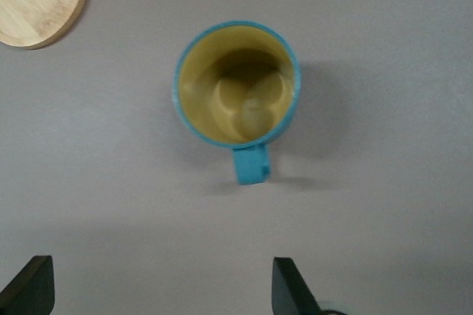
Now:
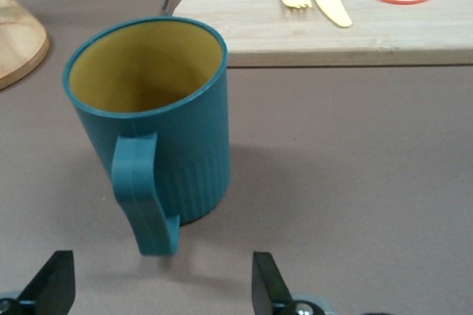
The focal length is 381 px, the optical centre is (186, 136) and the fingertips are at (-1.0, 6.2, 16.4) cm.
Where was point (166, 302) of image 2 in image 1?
[266, 196]
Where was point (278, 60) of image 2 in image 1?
out of view
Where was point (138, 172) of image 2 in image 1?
[253, 171]
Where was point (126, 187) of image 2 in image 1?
[246, 177]
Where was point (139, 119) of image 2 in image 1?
[248, 144]
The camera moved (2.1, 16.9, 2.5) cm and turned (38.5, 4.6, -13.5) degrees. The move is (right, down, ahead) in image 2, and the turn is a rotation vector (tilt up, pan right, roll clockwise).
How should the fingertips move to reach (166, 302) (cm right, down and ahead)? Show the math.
Match in image 1: (266, 196)
Lens distortion: small
With the camera's turn undone = (266, 196) rotated by (-38.5, -4.6, 13.5) degrees = (200, 570)
Shift in y = 570 - 302 = 268 px
Pixels from centre = 570 - 136 = 434 px
Depth = (focal length × move down - pixels from centre × move ahead) / shift = (381 × 16.9 - 434 × 2.5) / 268 = (6438.9 - 1085) / 268 = 5353.9 / 268 = 20.0 cm
Right of the camera = (x - centre x) × depth / focal length = (166 - 186) × 20.0 / 381 = -1.0 cm
Down from the camera = (y - centre y) × depth / focal length = (302 - 136) × 20.0 / 381 = 8.7 cm
From the fingertips = (right, down, depth) - fingertips = (-1.0, 8.7, 20.0) - (-1.0, 6.2, 16.4) = (0.0, 2.5, 3.6) cm
Is that point where the fingertips would close? no
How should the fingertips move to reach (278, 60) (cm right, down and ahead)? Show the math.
Match in image 1: out of view, so can't triangulate
Estimated depth ≈ 32.3 cm
Right of the camera = (x - centre x) × depth / focal length = (278 - 186) × 32.3 / 381 = 7.8 cm
Down from the camera = (y - centre y) × depth / focal length = (60 - 136) × 32.3 / 381 = -6.4 cm
From the fingertips = (right, down, depth) - fingertips = (7.8, -6.4, 32.3) - (-1.0, 6.2, 16.4) = (8.8, -12.6, 15.9) cm
Is that point where the fingertips would close? no
